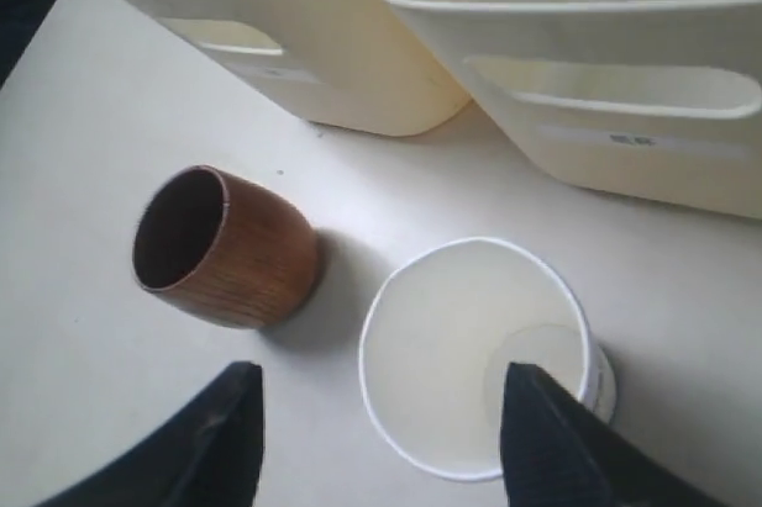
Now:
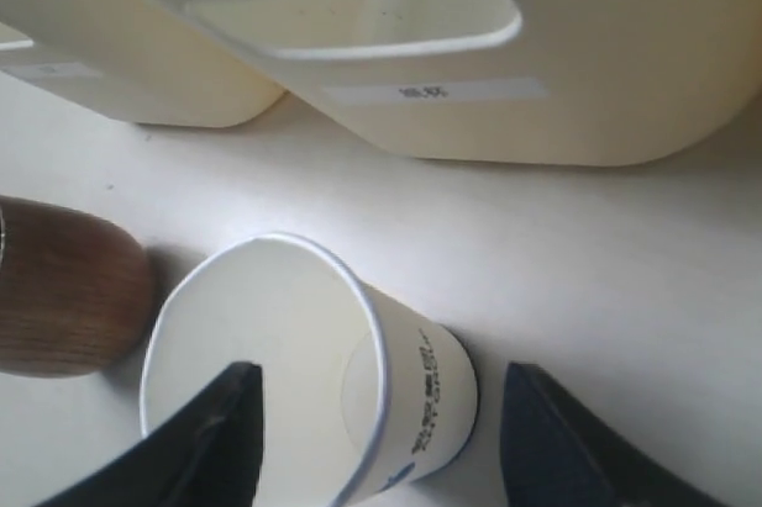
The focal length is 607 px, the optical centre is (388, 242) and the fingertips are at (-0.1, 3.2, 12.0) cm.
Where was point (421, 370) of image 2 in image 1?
[597, 369]
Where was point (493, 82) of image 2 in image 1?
[705, 143]
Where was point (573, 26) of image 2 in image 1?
out of view
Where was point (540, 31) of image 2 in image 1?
out of view
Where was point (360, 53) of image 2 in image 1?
[595, 106]
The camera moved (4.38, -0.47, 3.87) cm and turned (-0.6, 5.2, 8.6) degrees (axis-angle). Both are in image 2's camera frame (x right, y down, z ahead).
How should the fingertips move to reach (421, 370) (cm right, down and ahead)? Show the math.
Match in image 1: (597, 369)
Lens distortion: small
With the camera's turn undone = (597, 369) rotated by (0.6, -5.2, -8.6) degrees = (552, 331)
Disparity in x = 552 − 421 = 131 px
Pixels from centre = 552 − 388 = 164 px
Depth = (focal length × move right − pixels from centre × move ahead) ÷ disparity = (607 × 4.38 − 164 × 3.87) ÷ 131 = (2658.66 − 634.68) ÷ 131 = 2023.98 ÷ 131 = 15.5 cm
Right of the camera = (x − centre x) × depth ÷ focal length = (421 − 388) × 15.5 ÷ 607 = 0.8 cm
Down from the camera = (y − centre y) × depth ÷ focal length = (370 − 242) × 15.5 ÷ 607 = 3.3 cm
From the fingertips = (right, down, depth) − fingertips = (0.8, 3.3, 15.5) − (-0.1, 3.2, 12.0) = (0.9, 0.1, 3.5) cm
Between the fingers? no
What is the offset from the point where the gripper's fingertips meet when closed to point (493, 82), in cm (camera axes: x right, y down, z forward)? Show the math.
Match in image 1: (705, 143)
Lens distortion: small
With the camera's turn undone = (705, 143) rotated by (0.6, -5.2, -8.6) degrees = (621, 100)
Disparity in x = 621 − 493 = 128 px
Pixels from centre = 621 − 388 = 233 px
Depth = (focal length × move right − pixels from centre × move ahead) ÷ disparity = (607 × 4.38 − 233 × 3.87) ÷ 128 = (2658.66 − 901.71) ÷ 128 = 1756.95 ÷ 128 = 13.7 cm
Right of the camera = (x − centre x) × depth ÷ focal length = (493 − 388) × 13.7 ÷ 607 = 2.4 cm
Down from the camera = (y − centre y) × depth ÷ focal length = (82 − 242) × 13.7 ÷ 607 = -3.6 cm
From the fingertips = (right, down, depth) − fingertips = (2.4, -3.6, 13.7) − (-0.1, 3.2, 12.0) = (2.5, -6.8, 1.7) cm
Between the fingers? no
